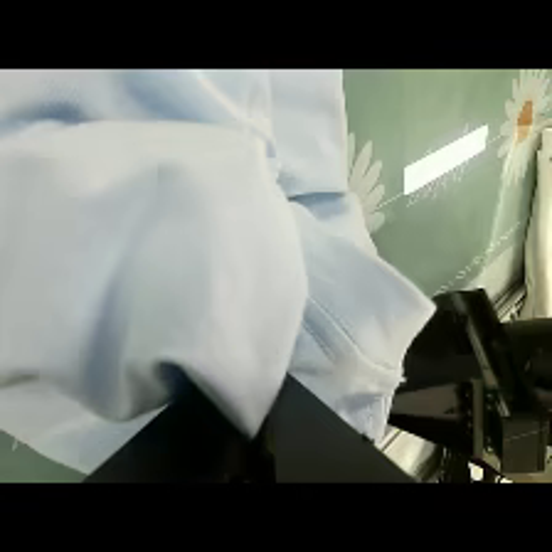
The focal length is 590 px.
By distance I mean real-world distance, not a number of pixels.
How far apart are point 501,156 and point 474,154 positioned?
2.36 inches

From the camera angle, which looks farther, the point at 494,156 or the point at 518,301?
the point at 518,301

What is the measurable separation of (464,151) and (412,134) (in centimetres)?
8.9

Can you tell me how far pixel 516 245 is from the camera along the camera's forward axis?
0.653 metres

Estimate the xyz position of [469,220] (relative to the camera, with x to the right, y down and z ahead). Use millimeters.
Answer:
(188, -58, 524)

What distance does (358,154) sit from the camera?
370 millimetres

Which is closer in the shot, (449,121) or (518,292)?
(449,121)

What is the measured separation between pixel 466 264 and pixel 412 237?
0.123 metres

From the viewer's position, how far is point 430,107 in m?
0.423

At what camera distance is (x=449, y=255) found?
1.672 feet

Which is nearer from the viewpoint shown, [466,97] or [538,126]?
[466,97]

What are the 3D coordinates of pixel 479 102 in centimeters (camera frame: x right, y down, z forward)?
(18.0, -14.9, 48.1)

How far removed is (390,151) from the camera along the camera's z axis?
0.398 meters

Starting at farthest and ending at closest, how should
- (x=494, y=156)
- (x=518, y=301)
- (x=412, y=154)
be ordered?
(x=518, y=301) → (x=494, y=156) → (x=412, y=154)

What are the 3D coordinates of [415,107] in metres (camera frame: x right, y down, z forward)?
(0.109, -0.123, 0.408)

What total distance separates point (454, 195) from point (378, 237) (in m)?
0.118

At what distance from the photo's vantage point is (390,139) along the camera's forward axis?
394 mm

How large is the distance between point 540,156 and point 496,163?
10.6cm

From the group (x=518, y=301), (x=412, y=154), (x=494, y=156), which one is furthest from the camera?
(x=518, y=301)

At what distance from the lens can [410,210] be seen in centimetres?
43.6

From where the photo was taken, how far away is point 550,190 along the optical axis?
63.9 cm

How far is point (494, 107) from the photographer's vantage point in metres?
0.504

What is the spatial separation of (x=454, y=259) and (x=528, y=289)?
22.8cm
